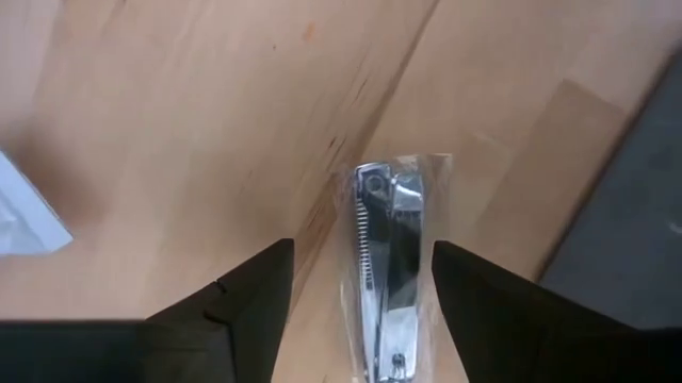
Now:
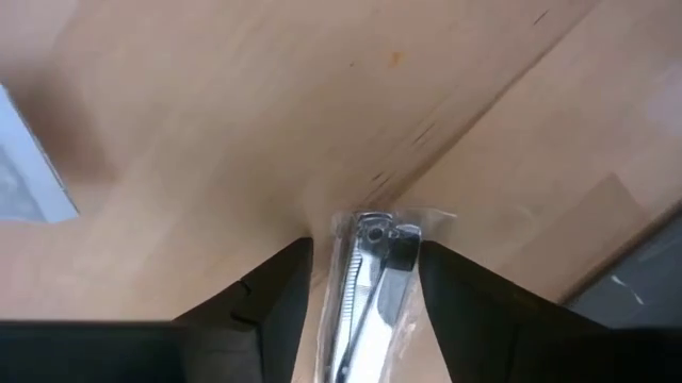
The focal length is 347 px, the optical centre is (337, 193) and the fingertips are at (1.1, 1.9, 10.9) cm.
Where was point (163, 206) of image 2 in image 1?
[150, 223]
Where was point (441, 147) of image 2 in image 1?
[383, 97]
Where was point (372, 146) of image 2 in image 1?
[317, 115]
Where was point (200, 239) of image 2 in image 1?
[190, 248]
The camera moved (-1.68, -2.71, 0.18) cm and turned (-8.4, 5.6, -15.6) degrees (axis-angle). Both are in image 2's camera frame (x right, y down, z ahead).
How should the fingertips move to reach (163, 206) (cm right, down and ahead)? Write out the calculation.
Same point in image 1: (150, 223)
Lens distortion: small
Corrected for the turn = (150, 223) rotated by (8.4, -5.6, 15.6) degrees = (108, 113)
Parallax in y = 113 - 206 = -93 px
Pixels from centre = 113 - 193 = -80 px
Depth = (focal length · move down - pixels from centre · move ahead) / parallax = (347 · (-2.71) - (-80) · 0.18) / (-93) = (-940.37 - (-14.4)) / (-93) = -925.97 / (-93) = 10.0 cm
Right of the camera = (x - centre x) · depth / focal length = (163 - 337) · 10.0 / 347 = -5.0 cm
Down from the camera = (y - centre y) · depth / focal length = (206 - 193) · 10.0 / 347 = 0.4 cm
From the fingertips = (right, down, depth) - fingertips = (-5.0, 0.4, 10.0) - (1.1, 1.9, 10.9) = (-6.1, -1.5, -0.9) cm
Is that point where the fingertips would close? no
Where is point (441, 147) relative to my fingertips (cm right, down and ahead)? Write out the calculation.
Same point in image 1: (383, 97)
Lens distortion: small
Corrected for the turn = (383, 97) rotated by (8.4, -5.6, 15.6) degrees = (383, 54)
Parallax in y = 54 - 147 = -93 px
Pixels from centre = 54 - 193 = -139 px
Depth = (focal length · move down - pixels from centre · move ahead) / parallax = (347 · (-2.71) - (-139) · 0.18) / (-93) = (-940.37 - (-25.02)) / (-93) = -915.35 / (-93) = 9.8 cm
Right of the camera = (x - centre x) · depth / focal length = (441 - 337) · 9.8 / 347 = 2.9 cm
Down from the camera = (y - centre y) · depth / focal length = (147 - 193) · 9.8 / 347 = -1.3 cm
From the fingertips = (right, down, depth) - fingertips = (2.9, -1.3, 9.8) - (1.1, 1.9, 10.9) = (1.8, -3.2, -1.1) cm
Is that point where the fingertips would close? no
